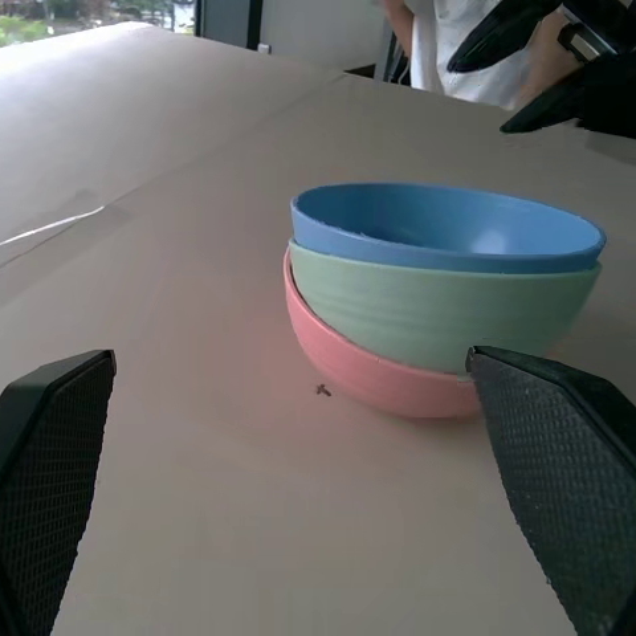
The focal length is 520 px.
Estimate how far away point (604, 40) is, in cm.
29.8
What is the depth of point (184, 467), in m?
0.224
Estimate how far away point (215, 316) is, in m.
0.303
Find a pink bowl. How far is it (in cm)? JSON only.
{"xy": [399, 390], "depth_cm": 21.9}
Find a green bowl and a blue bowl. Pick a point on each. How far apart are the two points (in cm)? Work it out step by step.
Green bowl: pixel (414, 317), depth ≈ 19.8 cm
Blue bowl: pixel (387, 224), depth ≈ 29.4 cm
Gap across the image ≈ 5.5 cm
Depth gap = 29.4 - 19.8 = 9.6 cm
Distance = √(gap across the image² + depth gap²) = √(5.5² + 9.6²) = 11.1 cm
